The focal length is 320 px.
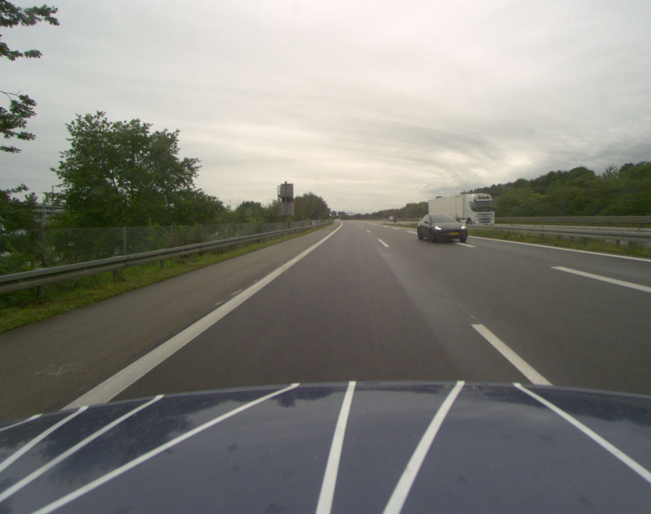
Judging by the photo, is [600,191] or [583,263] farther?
[600,191]

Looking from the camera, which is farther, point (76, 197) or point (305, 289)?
point (76, 197)

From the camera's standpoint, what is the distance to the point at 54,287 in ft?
22.3

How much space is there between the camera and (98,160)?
22101mm

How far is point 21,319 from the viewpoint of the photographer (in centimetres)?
628

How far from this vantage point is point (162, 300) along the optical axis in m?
7.56

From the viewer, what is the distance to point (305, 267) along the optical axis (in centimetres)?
1119

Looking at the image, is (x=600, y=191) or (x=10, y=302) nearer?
(x=10, y=302)

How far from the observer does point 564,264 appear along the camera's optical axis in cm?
926

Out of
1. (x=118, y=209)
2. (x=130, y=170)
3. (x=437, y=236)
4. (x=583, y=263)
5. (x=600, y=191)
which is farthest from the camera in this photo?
(x=600, y=191)

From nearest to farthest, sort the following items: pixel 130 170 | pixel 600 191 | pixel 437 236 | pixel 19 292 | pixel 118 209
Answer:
pixel 19 292 < pixel 437 236 < pixel 118 209 < pixel 130 170 < pixel 600 191

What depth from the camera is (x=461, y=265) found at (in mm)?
9886

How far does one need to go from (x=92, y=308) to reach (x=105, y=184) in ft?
62.0

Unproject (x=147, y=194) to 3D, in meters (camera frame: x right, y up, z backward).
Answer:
(-12.66, 4.57, -23.97)

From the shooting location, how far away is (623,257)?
972 cm

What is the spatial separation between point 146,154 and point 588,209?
42.8 m

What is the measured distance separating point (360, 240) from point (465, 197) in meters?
20.3

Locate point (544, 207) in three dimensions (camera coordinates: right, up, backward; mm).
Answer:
(28153, 6302, -38401)

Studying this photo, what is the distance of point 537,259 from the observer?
10532 mm

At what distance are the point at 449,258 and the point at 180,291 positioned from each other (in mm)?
8787

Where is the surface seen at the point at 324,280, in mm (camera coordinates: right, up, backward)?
(26, -595, -8712)

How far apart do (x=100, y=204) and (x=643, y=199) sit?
143ft

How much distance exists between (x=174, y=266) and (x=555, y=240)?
15.8 metres
